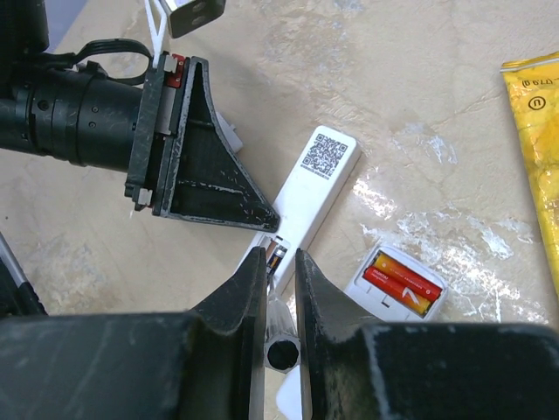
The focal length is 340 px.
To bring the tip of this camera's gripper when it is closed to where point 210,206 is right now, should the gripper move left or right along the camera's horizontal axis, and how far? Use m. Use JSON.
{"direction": "left", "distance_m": 0.049}

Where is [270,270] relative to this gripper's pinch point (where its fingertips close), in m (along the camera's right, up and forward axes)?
(-0.010, -0.022, 0.099)

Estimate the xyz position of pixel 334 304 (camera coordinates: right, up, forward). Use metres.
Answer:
(0.012, -0.022, 0.086)

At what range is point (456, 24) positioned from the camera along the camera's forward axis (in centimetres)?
25.2

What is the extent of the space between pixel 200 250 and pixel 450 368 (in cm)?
28.3

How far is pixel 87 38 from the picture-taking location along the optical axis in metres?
0.43

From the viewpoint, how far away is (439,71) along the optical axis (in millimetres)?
250

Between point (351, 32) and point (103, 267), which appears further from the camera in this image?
point (103, 267)

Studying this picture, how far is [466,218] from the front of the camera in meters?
0.22

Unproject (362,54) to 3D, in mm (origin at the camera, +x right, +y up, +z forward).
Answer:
(61, 130, 277)

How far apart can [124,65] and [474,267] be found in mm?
408

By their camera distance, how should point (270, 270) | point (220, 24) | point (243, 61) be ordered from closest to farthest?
1. point (270, 270)
2. point (243, 61)
3. point (220, 24)

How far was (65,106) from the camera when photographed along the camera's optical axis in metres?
0.19

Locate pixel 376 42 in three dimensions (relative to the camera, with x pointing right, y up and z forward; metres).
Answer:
(0.073, 0.139, 0.275)

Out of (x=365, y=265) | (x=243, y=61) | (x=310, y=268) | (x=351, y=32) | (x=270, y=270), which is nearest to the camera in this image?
(x=310, y=268)

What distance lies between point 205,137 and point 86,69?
0.265ft

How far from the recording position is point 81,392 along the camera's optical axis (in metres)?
0.03

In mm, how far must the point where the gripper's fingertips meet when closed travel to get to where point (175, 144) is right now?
102

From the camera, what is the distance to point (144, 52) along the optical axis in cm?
20.2

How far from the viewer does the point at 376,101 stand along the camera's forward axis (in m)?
0.26

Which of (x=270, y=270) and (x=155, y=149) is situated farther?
(x=270, y=270)

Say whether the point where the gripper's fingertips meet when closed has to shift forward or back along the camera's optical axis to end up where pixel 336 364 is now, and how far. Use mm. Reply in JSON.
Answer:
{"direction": "back", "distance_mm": 99}

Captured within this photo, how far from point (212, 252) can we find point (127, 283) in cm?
9.7

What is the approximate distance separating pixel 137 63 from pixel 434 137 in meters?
0.33

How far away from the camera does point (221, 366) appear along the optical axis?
0.05 m

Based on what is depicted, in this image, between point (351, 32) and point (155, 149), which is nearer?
point (155, 149)

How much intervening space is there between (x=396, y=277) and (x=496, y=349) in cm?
19.7
